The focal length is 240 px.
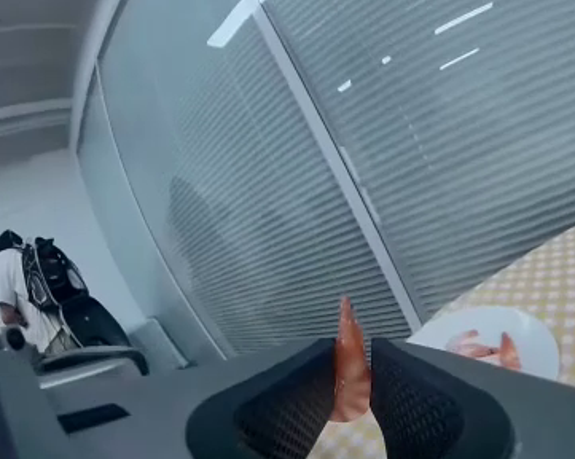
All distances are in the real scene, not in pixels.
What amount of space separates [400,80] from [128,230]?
1.636 m

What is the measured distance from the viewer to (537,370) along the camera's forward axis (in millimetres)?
107

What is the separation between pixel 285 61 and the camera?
19.90 inches

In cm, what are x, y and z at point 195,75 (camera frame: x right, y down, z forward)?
(-31.8, -48.3, 70.9)

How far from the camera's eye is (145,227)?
125.4cm

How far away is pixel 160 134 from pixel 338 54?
77.6 cm

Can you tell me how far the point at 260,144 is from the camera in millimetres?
638

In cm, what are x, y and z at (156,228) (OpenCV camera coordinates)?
(-64.5, -0.2, 118.1)

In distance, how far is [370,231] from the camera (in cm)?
52.0

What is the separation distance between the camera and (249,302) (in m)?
0.927

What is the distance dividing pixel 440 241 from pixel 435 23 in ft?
1.457

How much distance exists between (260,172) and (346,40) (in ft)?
1.292

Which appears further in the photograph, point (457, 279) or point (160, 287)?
point (160, 287)

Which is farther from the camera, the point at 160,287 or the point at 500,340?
the point at 160,287

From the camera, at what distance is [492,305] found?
20.6 centimetres

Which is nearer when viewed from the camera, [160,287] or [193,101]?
[193,101]

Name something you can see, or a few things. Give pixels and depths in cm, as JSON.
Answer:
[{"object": "plate", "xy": [454, 333], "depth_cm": 20.2}]

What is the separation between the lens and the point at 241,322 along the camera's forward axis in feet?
3.365
